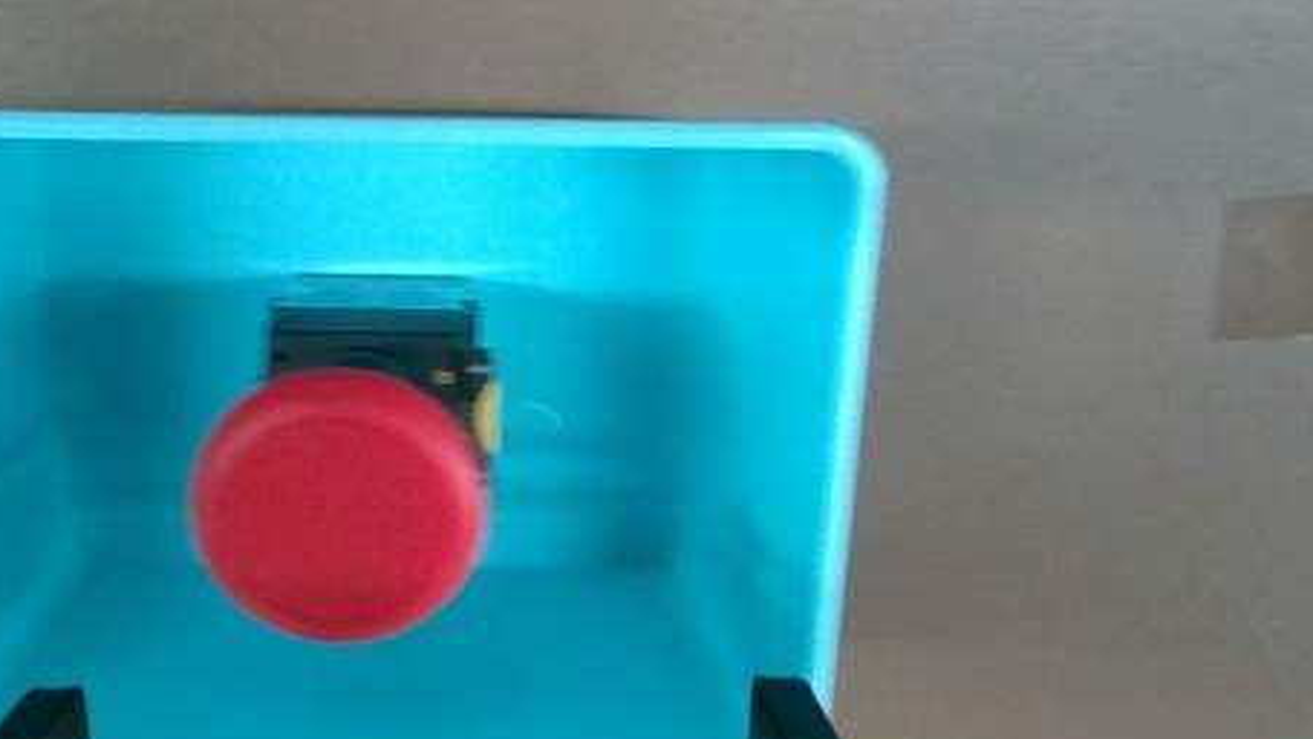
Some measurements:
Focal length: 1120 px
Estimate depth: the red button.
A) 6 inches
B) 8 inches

A)

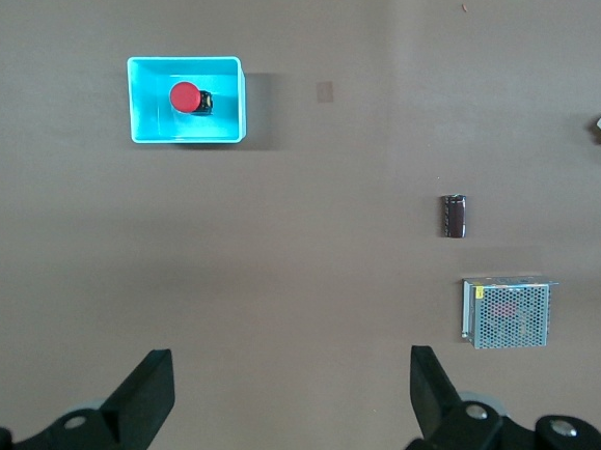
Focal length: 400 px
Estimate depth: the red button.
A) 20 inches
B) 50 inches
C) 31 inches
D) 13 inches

A)

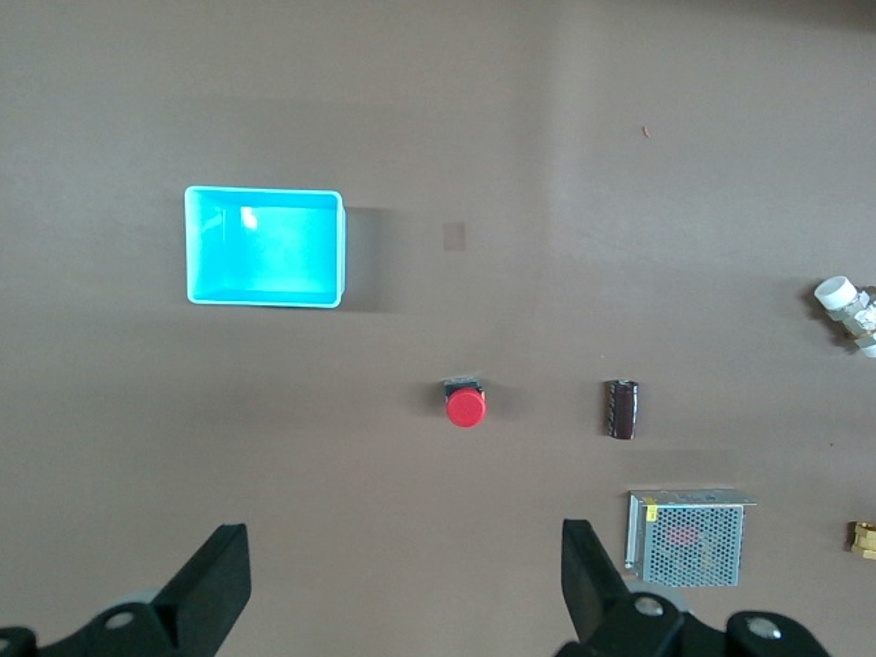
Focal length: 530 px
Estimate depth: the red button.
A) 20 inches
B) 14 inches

A)

